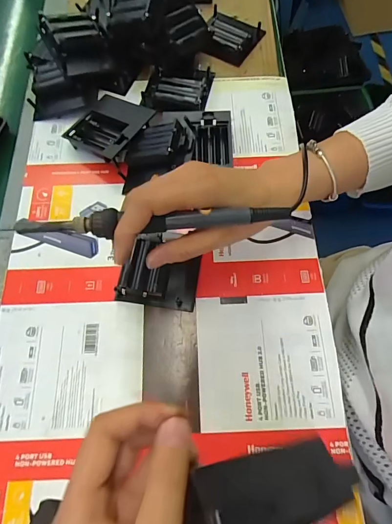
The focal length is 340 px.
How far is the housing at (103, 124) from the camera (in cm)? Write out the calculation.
Edges: (62, 136), (154, 111)
True size: about 11.0 cm
Apparent size = sqrt((154 - 62)^2 + (136 - 111)^2) = 95 px
Depth = focal length * true size / apparent size = 340 * 11.0 / 95 = 39.4 cm
